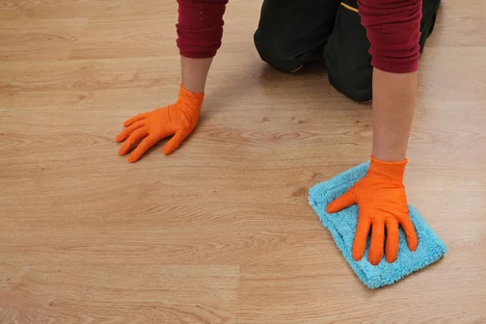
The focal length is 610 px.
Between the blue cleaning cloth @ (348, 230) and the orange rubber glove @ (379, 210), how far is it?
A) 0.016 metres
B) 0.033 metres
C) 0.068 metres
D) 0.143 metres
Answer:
C)
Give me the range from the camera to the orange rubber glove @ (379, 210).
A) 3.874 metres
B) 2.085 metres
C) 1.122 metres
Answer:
C)
